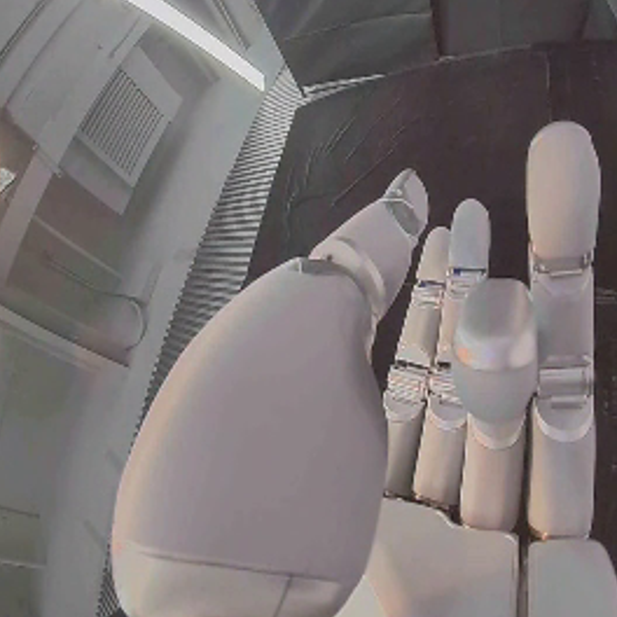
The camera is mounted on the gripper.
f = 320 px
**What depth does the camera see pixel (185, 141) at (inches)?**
It's roughly 73.8 inches from the lens.

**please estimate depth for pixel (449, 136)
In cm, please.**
The depth is 89.3 centimeters.

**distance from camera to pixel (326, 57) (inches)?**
It's about 47.5 inches away.

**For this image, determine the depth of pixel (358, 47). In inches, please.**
Estimated at 44.5 inches.

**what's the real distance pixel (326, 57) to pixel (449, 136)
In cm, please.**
Roughly 65.1 centimeters.

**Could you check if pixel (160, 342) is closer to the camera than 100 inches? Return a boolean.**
True

